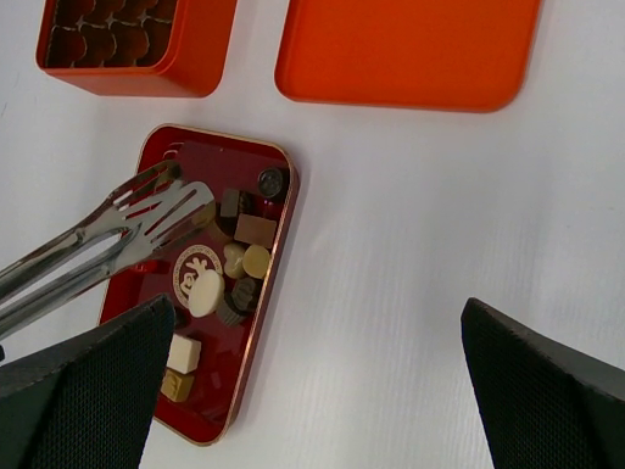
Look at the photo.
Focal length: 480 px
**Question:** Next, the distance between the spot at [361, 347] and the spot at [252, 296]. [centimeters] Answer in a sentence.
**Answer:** As the crow flies, the spot at [361, 347] to the spot at [252, 296] is 9.0 centimeters.

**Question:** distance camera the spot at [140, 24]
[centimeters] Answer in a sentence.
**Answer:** The spot at [140, 24] is at a depth of 40.7 centimeters.

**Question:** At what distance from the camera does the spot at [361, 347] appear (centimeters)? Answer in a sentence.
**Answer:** The z-distance from the camera to the spot at [361, 347] is 32.6 centimeters.

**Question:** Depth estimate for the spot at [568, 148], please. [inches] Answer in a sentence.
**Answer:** From the viewpoint of this photo, the spot at [568, 148] is 10.9 inches away.

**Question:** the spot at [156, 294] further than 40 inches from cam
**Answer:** no

